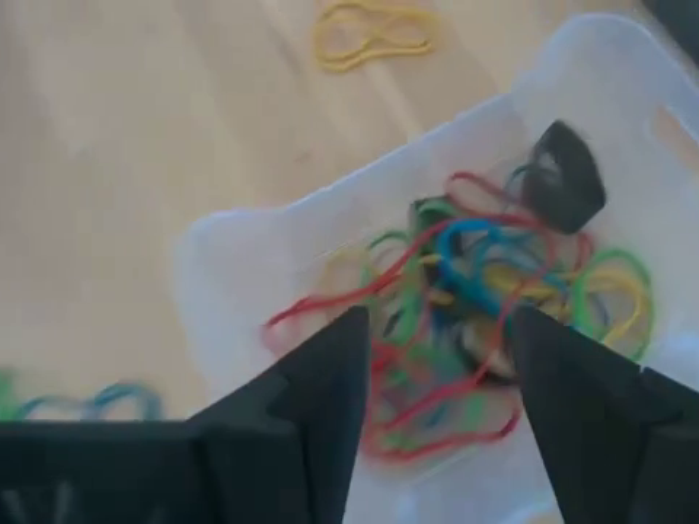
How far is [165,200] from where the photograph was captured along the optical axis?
0.27 m

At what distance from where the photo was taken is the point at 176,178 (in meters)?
0.27

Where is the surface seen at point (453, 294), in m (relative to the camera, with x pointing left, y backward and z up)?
(-0.046, -0.207, -0.015)

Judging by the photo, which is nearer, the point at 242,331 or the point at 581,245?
the point at 581,245

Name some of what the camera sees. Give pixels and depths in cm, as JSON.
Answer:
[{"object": "small black block", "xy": [567, 172], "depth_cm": 21.2}]

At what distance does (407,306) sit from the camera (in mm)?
214

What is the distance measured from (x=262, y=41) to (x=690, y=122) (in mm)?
246

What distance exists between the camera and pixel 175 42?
0.978 feet

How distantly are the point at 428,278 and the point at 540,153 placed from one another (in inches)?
3.28

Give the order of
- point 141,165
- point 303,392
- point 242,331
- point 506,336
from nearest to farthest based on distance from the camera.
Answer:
point 303,392 < point 506,336 < point 242,331 < point 141,165

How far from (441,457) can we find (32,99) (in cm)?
31.4

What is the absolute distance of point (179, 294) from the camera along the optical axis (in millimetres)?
257

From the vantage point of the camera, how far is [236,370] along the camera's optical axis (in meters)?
0.24

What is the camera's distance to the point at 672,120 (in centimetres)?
23.6

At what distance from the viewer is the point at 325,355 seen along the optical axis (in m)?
0.08

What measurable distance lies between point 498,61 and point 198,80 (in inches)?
6.91

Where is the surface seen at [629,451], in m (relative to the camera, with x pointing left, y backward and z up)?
(-0.038, -0.060, -0.026)
